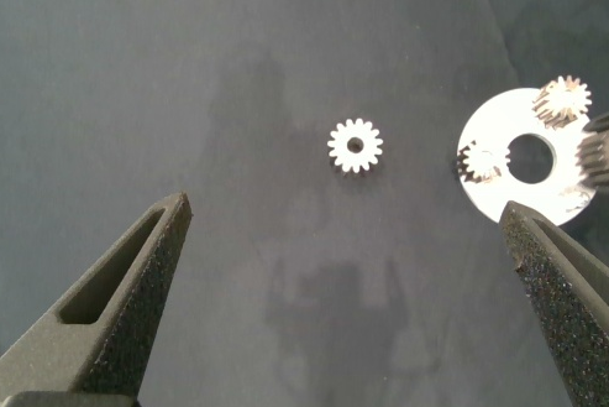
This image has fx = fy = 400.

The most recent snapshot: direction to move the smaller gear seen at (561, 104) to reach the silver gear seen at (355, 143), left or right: left
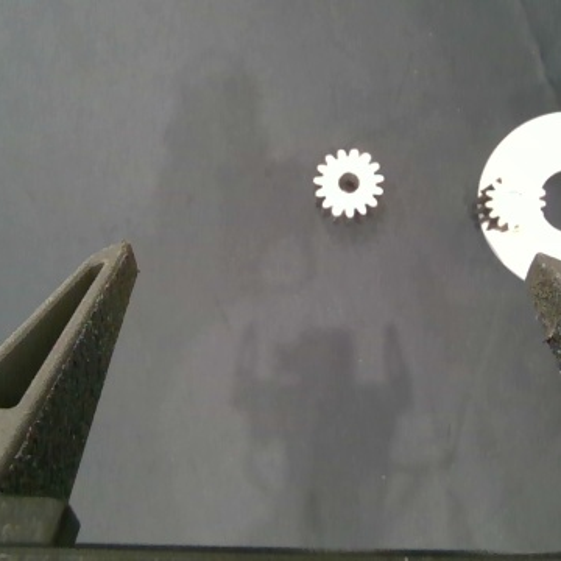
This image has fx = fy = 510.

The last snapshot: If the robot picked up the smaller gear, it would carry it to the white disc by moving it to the right in the frame.
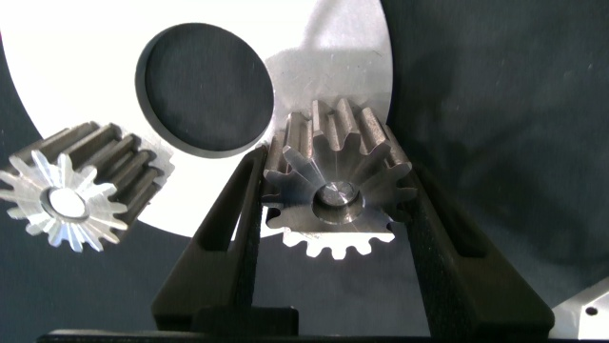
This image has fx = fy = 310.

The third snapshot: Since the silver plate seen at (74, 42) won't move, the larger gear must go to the left in the image to meet it.
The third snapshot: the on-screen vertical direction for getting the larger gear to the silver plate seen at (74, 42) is up
